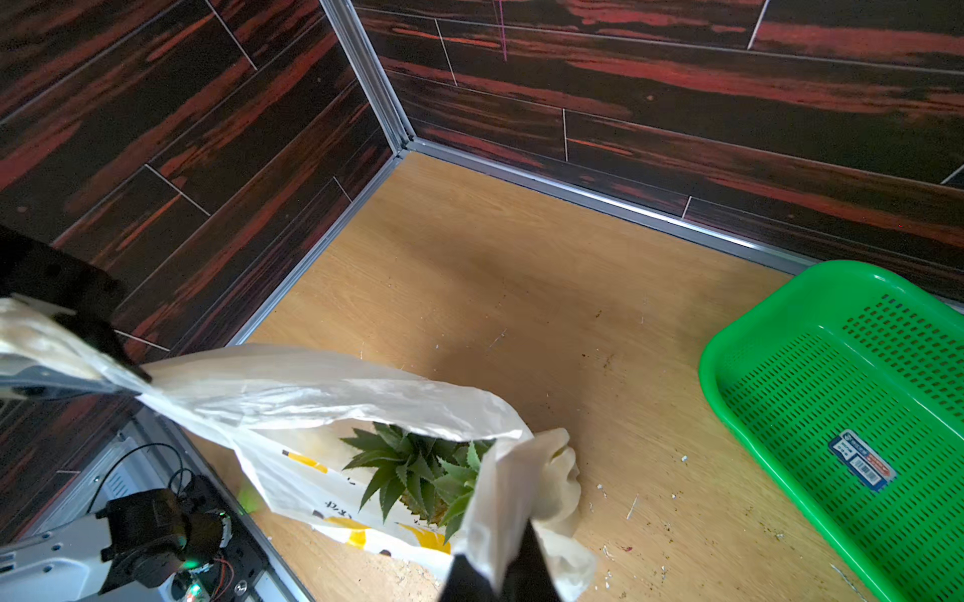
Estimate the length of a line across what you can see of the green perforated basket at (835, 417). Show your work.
True span ≈ 28.6 cm
Edge pixels: (831, 261), (831, 546)
Span in pixels = 546 - 261 = 285 px
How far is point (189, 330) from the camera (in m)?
0.657
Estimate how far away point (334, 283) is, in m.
0.681
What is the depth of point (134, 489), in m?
0.565
